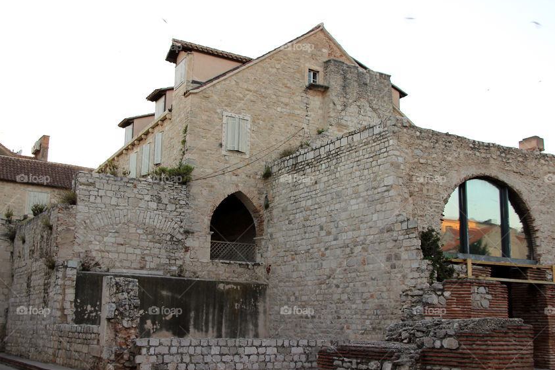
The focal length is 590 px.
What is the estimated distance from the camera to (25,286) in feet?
64.6

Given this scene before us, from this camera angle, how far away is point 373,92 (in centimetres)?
2223

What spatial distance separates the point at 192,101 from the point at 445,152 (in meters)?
8.64

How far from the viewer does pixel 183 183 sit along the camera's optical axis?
19415 mm

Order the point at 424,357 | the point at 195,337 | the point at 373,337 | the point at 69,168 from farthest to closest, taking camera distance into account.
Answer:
1. the point at 69,168
2. the point at 195,337
3. the point at 373,337
4. the point at 424,357

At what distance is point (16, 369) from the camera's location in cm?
1607

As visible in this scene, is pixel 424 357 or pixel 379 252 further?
pixel 379 252

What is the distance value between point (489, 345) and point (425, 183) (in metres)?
6.31

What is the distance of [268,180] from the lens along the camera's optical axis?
2021cm

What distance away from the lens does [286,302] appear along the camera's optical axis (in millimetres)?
18388

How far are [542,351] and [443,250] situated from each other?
141 inches

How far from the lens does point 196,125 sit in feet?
64.5

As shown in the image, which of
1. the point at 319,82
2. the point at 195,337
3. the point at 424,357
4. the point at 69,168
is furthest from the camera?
the point at 69,168

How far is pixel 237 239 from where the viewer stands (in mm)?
22134

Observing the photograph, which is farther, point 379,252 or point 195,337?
point 195,337

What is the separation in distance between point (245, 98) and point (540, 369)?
12419 millimetres

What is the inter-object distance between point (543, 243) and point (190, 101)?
38.6 ft

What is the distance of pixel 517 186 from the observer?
16470 millimetres

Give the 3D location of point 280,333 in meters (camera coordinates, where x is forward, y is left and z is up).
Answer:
(18.52, -0.10, -4.67)

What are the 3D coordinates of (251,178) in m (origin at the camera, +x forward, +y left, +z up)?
(20.24, 0.91, 0.24)

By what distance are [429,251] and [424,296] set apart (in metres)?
1.18

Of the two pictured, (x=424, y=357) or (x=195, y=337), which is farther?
(x=195, y=337)

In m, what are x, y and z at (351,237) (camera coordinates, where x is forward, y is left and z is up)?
(16.07, -2.02, -1.43)
